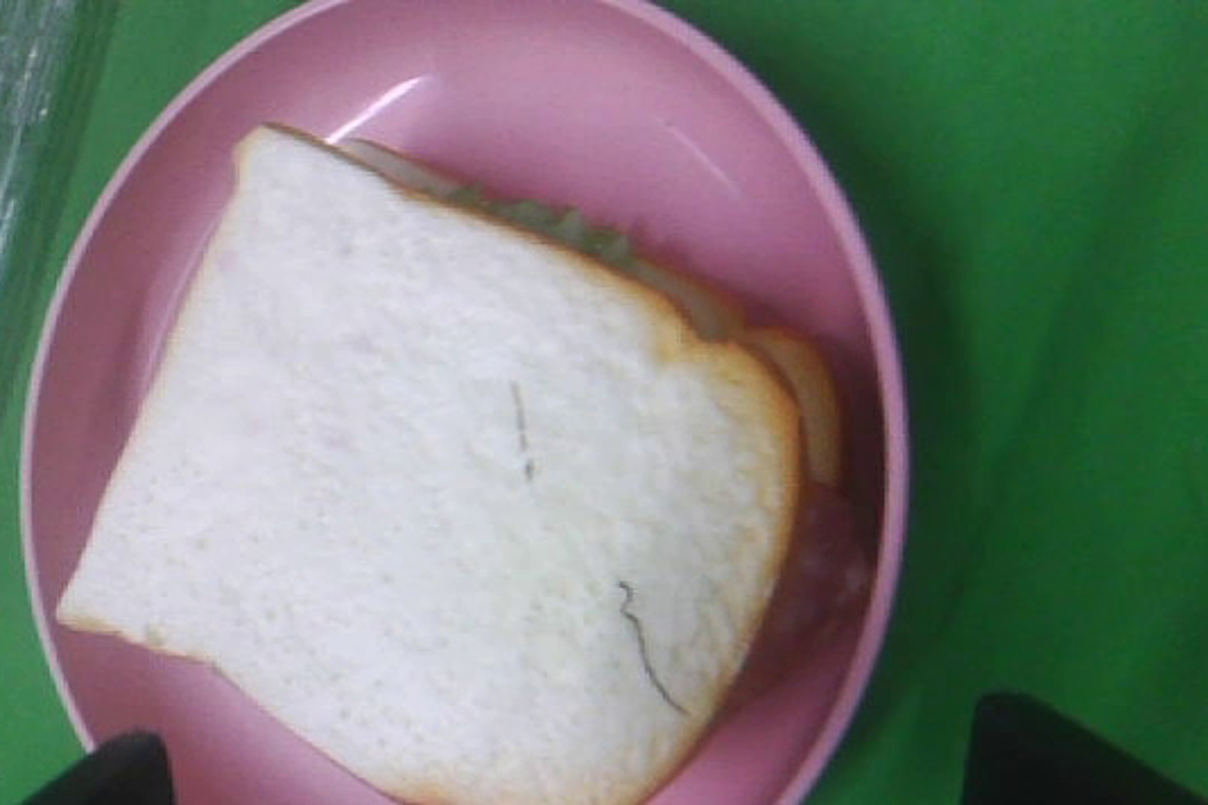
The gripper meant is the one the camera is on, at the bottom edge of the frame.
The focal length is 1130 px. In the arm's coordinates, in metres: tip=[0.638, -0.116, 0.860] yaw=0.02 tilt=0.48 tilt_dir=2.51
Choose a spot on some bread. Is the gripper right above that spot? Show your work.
Bread: at (444, 487)
Spot straight below the gripper: (705, 660)
Error right in the image ≈ -0.050 m
Error up in the image ≈ 0.027 m
Image right, in the arm's axes = (cos(yaw), sin(yaw)) = (cos(0.02), sin(0.02)) = (1.000, 0.020)
Image up, in the arm's axes = (-sin(yaw), cos(yaw)) = (-0.020, 1.000)
Move = error right · image right + error up · image up = -0.050 · (1.000, 0.020) + 0.027 · (-0.020, 1.000) = (-0.051, 0.026) m
Goal = tip + move = (0.638, -0.116) + (-0.051, 0.026) = (0.587, -0.090) m
Distance to move = √((-0.051)² + 0.026²) = 0.057 m
Lined up (within 0.02 m)? 0.057 ≥ 0.02, so no
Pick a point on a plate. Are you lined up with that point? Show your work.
Plate: at (605, 107)
Spot straight below the gripper: (705, 660)
Error right in the image ≈ -0.037 m
Error up in the image ≈ 0.105 m
Image right, in the arm's axes = (cos(yaw), sin(yaw)) = (cos(0.02), sin(0.02)) = (1.000, 0.020)
Image up, in the arm's axes = (-sin(yaw), cos(yaw)) = (-0.020, 1.000)
Move = error right · image right + error up · image up = -0.037 · (1.000, 0.020) + 0.105 · (-0.020, 1.000) = (-0.039, 0.104) m
Goal = tip + move = (0.638, -0.116) + (-0.039, 0.104) = (0.599, -0.012) m
Distance to move = √((-0.039)² + 0.104²) = 0.111 m
Lined up (within 0.02 m)? 0.111 ≥ 0.02, so no
